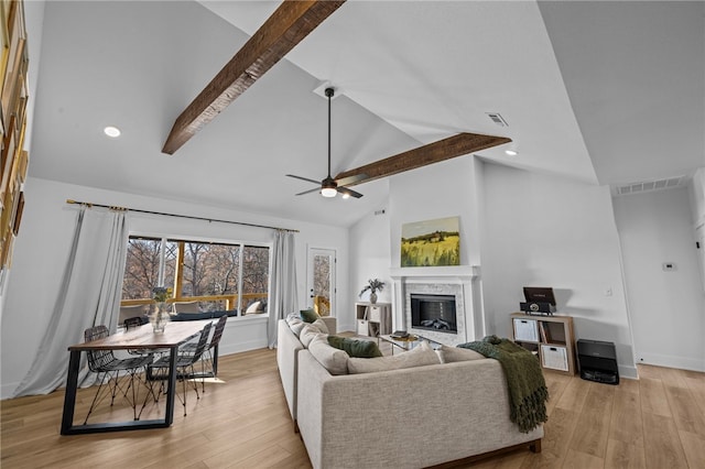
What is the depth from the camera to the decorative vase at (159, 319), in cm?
344.5
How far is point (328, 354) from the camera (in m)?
2.137
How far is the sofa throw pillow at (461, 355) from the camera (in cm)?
237.7
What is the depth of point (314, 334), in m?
3.015
